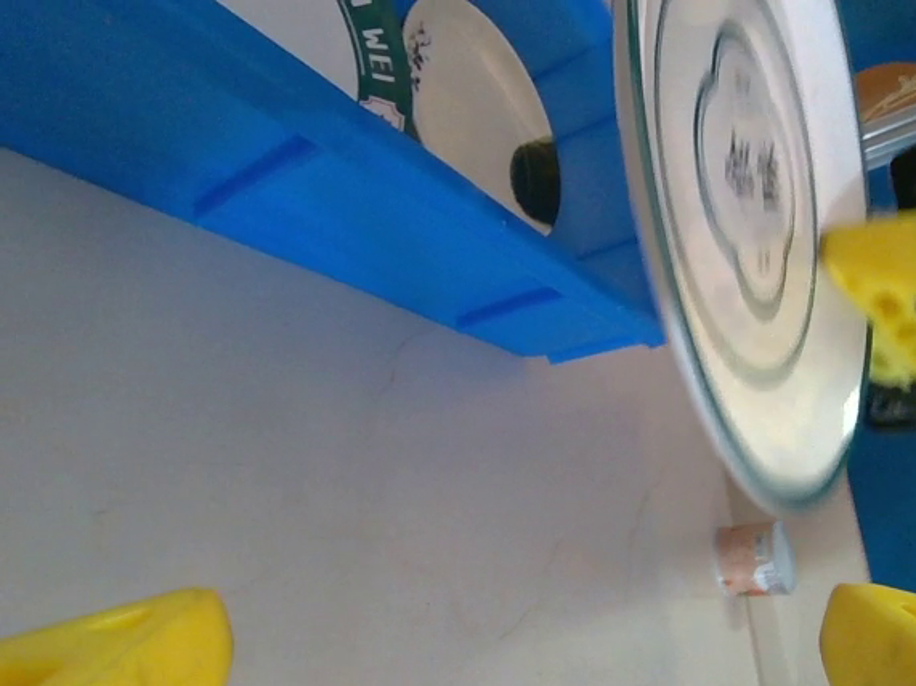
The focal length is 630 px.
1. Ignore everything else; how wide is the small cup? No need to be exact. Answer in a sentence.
The real width of the small cup is roughly 0.08 m.
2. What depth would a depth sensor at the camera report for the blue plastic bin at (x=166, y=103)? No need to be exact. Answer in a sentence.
Measured from the camera, the blue plastic bin at (x=166, y=103) is 0.17 m away.
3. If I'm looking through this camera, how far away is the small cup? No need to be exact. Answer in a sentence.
The picture puts the small cup at a depth of 0.63 m.
